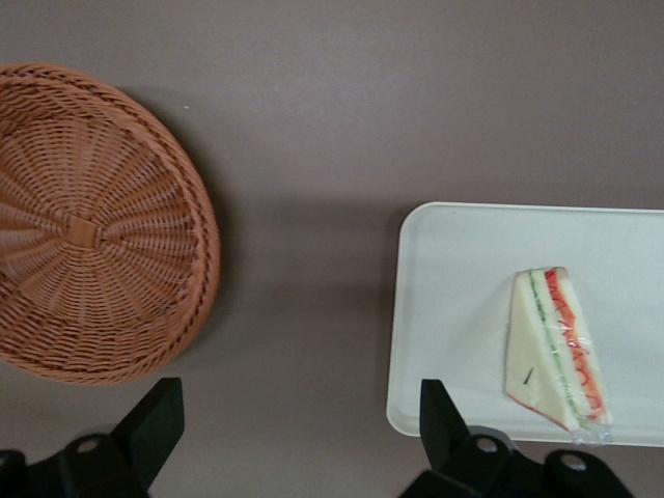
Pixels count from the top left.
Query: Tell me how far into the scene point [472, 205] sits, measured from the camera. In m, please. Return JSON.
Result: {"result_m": 0.384}
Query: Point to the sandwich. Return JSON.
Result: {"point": [555, 354]}
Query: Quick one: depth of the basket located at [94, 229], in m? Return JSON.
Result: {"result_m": 0.391}
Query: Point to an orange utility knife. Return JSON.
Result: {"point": null}
